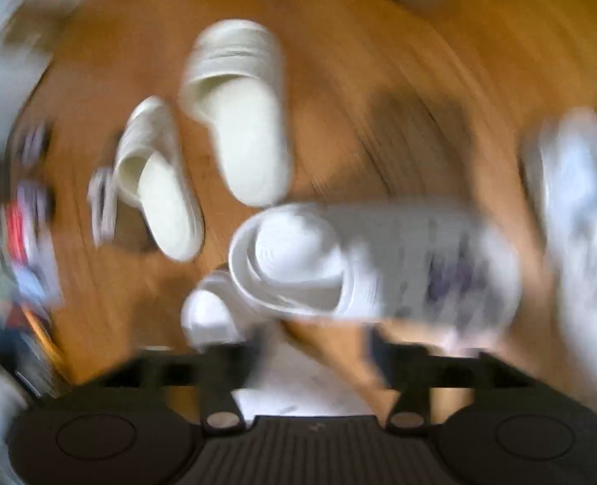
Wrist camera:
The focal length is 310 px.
Is the spot at pixel (176,175) in excess of 7 inches from the lens? Answer yes or no.
Answer:
yes
Which is closer to the camera if you compare the spot at pixel (492,181) and the spot at pixel (350,166)?
Answer:
the spot at pixel (492,181)
Camera-to-spot at pixel (313,136) range?
Answer:
around 13.3 inches
Which would the camera see as farther away: the spot at pixel (73,114) or the spot at pixel (496,125)?
Answer:
the spot at pixel (73,114)
What distance separates the spot at pixel (554,123) from the camera?
Answer:
around 8.5 inches
Now find how far the spot at pixel (554,123) is from the spot at pixel (350,166).
Answer:
around 8.9 inches
